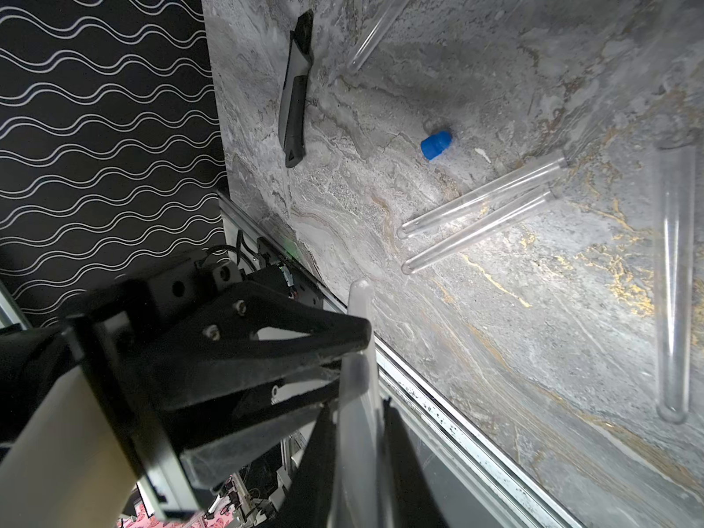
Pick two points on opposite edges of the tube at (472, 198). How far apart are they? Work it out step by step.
Actual span ≈ 14.7 cm
Edge pixels: (397, 229), (565, 160)
Apparent span = √((565 − 397)² + (229 − 160)²) = 182 px
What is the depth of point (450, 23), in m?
0.21
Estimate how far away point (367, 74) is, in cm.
26.9
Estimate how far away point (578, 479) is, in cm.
24.0
